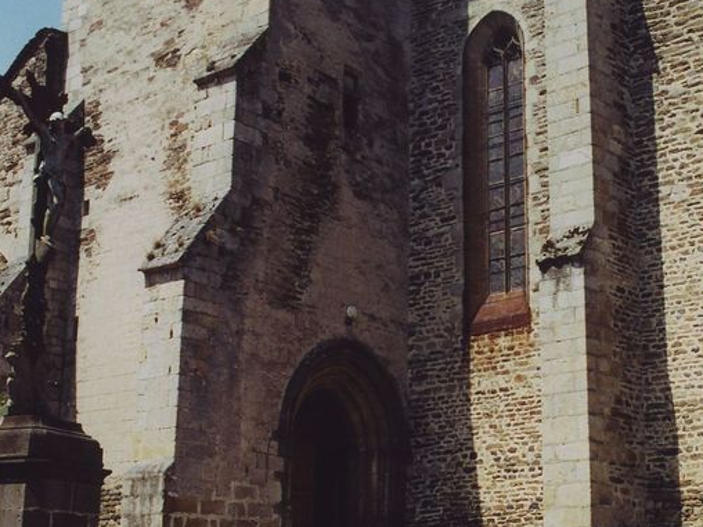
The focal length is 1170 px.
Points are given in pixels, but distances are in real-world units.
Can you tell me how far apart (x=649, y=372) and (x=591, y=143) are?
11.0 feet

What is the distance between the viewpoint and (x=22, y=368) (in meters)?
10.5

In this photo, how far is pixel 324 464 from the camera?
19.1 m

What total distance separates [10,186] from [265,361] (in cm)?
716

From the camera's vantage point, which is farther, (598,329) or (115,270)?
(115,270)

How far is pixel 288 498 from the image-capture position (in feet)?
56.4

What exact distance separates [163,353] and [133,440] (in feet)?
4.15

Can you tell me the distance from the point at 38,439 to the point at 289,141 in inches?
352

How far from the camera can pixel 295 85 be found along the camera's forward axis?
60.6ft

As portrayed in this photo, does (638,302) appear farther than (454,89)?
No

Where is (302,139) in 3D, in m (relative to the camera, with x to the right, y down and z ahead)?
(-0.75, -1.94, 18.38)

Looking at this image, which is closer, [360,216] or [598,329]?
[598,329]

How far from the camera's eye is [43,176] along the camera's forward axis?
1166 cm

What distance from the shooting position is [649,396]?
16.1 meters

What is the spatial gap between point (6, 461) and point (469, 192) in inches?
420

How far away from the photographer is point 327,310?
714 inches

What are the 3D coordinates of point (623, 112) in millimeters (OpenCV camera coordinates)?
(4055, -2256, 17102)

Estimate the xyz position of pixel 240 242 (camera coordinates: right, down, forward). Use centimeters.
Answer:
(-157, -30, 1690)

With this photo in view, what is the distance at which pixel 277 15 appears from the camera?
18.4 metres

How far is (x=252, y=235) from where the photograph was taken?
17.1 meters

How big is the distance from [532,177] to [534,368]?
3011mm
